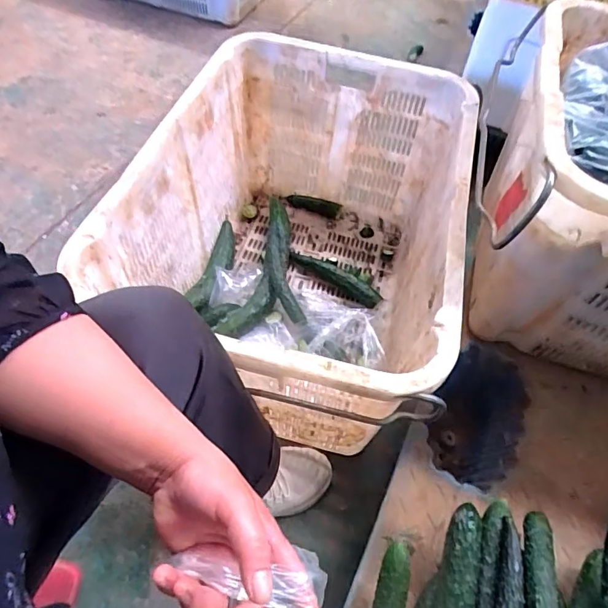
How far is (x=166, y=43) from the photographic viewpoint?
139.5 centimetres

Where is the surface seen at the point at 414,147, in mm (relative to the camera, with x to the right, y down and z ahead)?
(235, -333, 1000)

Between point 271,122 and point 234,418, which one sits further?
point 271,122

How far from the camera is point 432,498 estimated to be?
0.637m

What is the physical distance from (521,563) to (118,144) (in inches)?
47.77

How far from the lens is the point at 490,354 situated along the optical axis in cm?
79.3

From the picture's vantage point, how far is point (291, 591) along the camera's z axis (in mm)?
321

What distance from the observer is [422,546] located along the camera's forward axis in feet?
1.987

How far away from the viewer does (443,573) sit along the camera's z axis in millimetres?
514

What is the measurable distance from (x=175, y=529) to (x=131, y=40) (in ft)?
4.944

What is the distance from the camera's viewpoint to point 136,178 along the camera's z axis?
63.3 cm

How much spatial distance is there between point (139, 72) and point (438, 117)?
0.893 m

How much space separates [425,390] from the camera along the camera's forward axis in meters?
0.494

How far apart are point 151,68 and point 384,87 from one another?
792 mm

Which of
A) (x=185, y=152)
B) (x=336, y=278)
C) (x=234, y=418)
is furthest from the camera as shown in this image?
(x=336, y=278)

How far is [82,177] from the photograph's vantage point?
43.53 inches

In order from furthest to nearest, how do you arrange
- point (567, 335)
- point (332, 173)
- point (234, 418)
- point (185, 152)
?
point (332, 173) → point (185, 152) → point (567, 335) → point (234, 418)

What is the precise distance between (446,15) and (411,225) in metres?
1.236

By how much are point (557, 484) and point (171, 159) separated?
72.9 centimetres

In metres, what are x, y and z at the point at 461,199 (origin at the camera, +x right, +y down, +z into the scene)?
(0.225, -0.150, 0.672)

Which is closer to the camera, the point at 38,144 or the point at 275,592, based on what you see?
the point at 275,592

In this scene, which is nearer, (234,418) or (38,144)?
(234,418)

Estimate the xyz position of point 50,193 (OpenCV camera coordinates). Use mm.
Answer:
(-580, -254, 1075)
